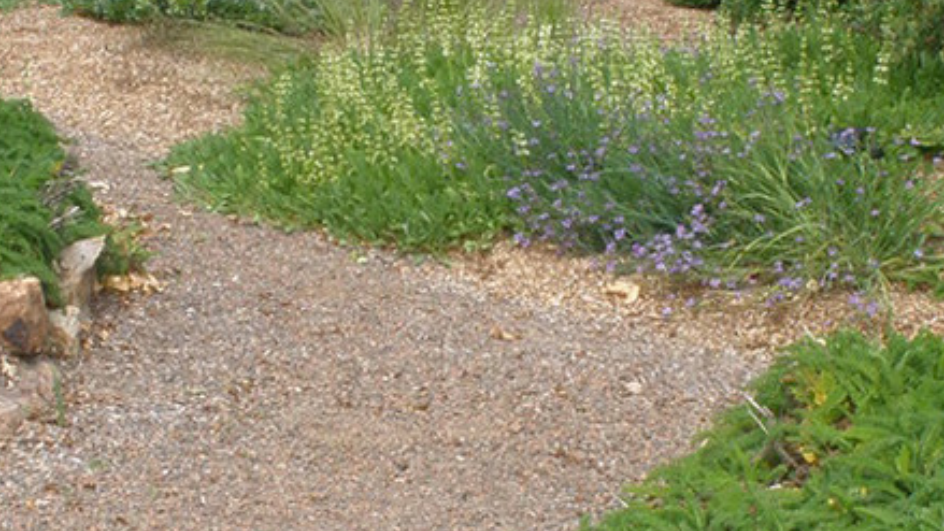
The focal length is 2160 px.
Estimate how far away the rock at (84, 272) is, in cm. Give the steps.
Endpoints: (85, 238), (69, 306)
True size ≈ 20.6 cm
Apparent size = √((85 - 69)² + (306 - 238)²) = 70 px
Depth = focal length × true size / apparent size = 2160 × 20.6 / 70 = 635.7 cm
